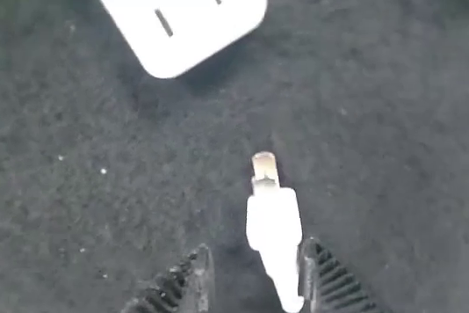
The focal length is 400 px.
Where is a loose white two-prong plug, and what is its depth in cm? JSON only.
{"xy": [272, 230], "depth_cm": 11.3}
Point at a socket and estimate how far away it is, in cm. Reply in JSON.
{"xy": [184, 26], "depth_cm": 8.3}
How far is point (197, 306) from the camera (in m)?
0.113
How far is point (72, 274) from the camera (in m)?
0.123
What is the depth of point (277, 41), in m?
0.107
